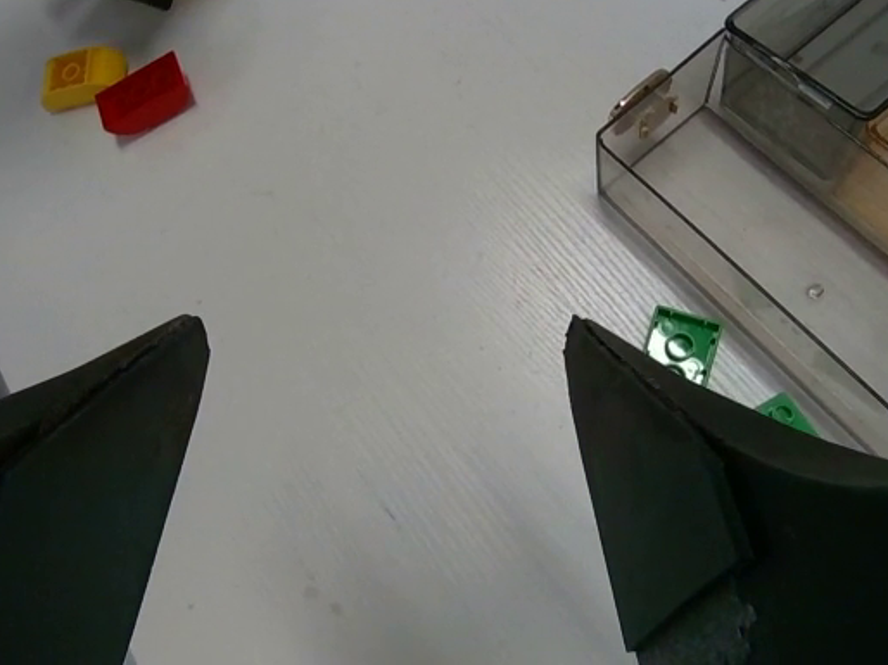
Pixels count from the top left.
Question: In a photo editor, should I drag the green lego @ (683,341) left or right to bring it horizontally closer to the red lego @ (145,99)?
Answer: left

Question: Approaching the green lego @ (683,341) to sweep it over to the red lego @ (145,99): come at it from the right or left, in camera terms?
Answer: right

